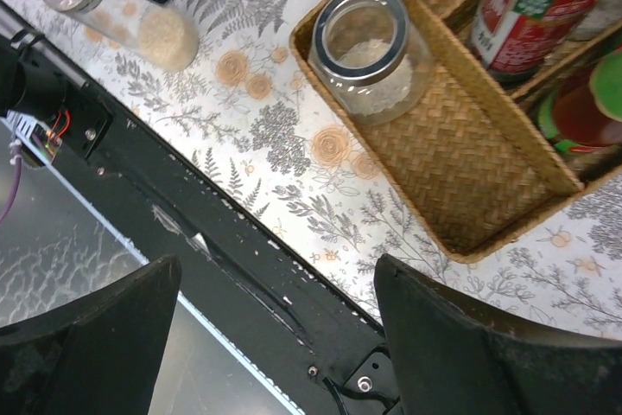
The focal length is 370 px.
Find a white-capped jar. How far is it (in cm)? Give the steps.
Position in the image: (371, 60)
Edge pixels: (324, 82), (415, 28)
Apparent span = sqrt((415 - 324)^2 + (82 - 28)^2) = 106 px
Real span: about 7.4 cm
Depth = focal length * real span / apparent span = 370 * 7.4 / 106 = 25.8 cm
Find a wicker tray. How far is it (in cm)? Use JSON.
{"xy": [483, 181], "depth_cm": 33.3}
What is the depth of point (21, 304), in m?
0.524
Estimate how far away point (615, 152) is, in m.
0.298
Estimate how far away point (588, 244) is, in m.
0.307
